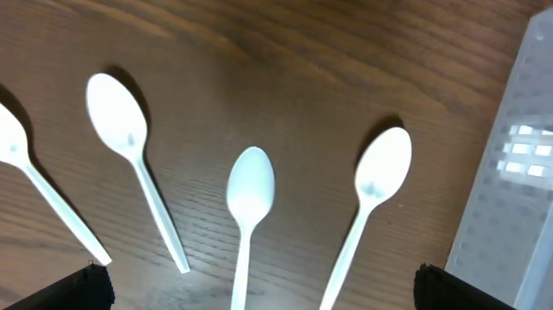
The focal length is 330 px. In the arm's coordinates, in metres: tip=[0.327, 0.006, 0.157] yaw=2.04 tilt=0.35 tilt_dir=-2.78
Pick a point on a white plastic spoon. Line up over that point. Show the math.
White plastic spoon: at (250, 183)
Going straight down, the gripper lands at: (249, 189)
Offset right in the image ≈ 0.001 m
Offset up in the image ≈ 0.005 m
Image right, in the arm's axes = (cos(yaw), sin(yaw)) = (cos(2.04), sin(2.04)) = (-0.452, 0.892)
Image up, in the arm's axes = (-sin(yaw), cos(yaw)) = (-0.892, -0.452)
Move = offset right · image right + offset up · image up = 0.001 · (-0.452, 0.892) + 0.005 · (-0.892, -0.452) = (-0.005, -0.001) m
Goal = tip + move = (0.327, 0.006) + (-0.005, -0.001) = (0.322, 0.005) m
Length of the move = √((-0.005)² + (-0.001)²) = 0.005 m
Lined up to begin with (within 0.02 m)? 0.005 < 0.02, so yes
